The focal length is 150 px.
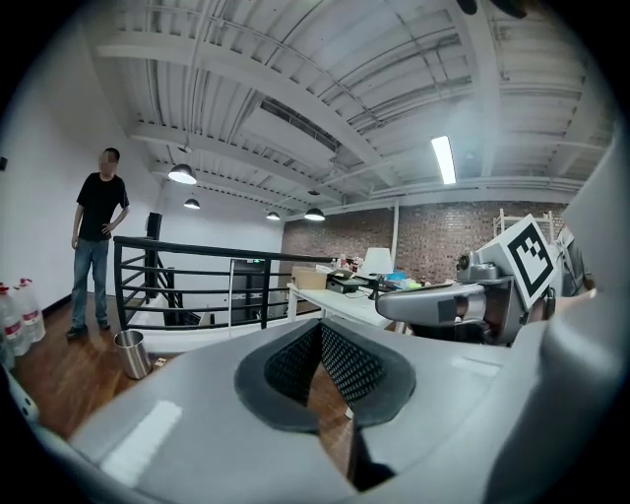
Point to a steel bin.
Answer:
[131,353]

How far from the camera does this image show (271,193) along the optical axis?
16.741ft

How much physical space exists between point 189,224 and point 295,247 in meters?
4.535

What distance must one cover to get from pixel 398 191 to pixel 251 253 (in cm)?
331.0

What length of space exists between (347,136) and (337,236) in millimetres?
3285

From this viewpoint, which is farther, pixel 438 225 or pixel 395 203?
pixel 395 203

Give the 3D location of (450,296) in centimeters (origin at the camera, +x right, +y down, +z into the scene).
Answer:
(11.8, 4.3, 10.0)

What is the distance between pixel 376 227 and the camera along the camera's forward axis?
3.852m

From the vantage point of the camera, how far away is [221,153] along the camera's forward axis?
2.357 meters

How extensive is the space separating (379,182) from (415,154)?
1.358 meters

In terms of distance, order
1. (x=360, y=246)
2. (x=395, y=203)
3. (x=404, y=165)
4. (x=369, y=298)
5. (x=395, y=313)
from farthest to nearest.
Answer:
(x=360, y=246) > (x=395, y=203) > (x=404, y=165) > (x=369, y=298) > (x=395, y=313)

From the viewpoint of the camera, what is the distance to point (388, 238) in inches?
140.68

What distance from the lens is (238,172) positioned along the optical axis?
12.376 ft

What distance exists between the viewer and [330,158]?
8.007 feet

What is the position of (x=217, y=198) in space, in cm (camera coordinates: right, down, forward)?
(-409.6, -205.1, 534.2)

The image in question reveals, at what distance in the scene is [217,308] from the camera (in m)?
1.225

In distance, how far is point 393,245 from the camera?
3319 millimetres

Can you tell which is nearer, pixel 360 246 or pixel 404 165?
pixel 404 165
